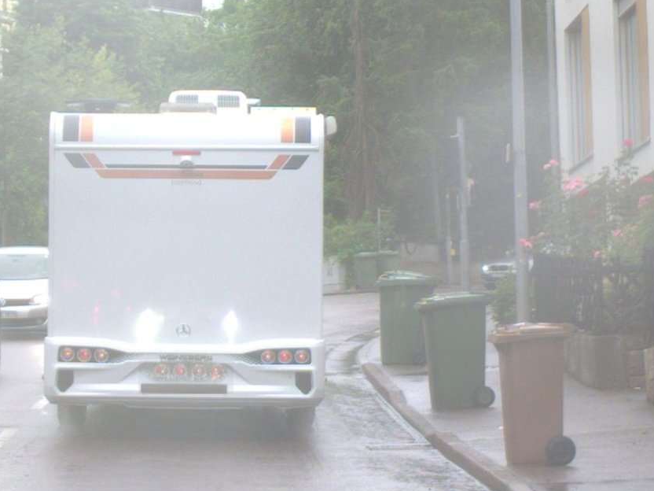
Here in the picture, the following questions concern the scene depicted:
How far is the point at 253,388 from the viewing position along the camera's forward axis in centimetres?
2094

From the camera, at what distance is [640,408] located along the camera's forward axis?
23.3 metres

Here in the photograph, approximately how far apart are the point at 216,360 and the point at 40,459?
1.82m

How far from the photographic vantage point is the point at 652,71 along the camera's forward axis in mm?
39617

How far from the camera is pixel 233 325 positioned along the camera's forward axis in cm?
2099

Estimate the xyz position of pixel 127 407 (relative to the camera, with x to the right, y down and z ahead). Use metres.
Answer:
(-1.55, 1.25, 20.89)

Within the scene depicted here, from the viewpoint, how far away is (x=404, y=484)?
686 inches

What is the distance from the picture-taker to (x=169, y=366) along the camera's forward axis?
68.4 ft

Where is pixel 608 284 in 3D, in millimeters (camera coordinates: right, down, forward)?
(2787, 385, 26875)

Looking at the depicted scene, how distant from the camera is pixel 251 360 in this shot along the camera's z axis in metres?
20.9

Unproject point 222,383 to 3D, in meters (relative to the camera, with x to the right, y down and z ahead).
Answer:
(-0.82, 1.07, 20.99)

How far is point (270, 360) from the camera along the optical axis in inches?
824

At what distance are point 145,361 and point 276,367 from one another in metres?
1.02

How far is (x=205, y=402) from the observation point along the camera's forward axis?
20.9m
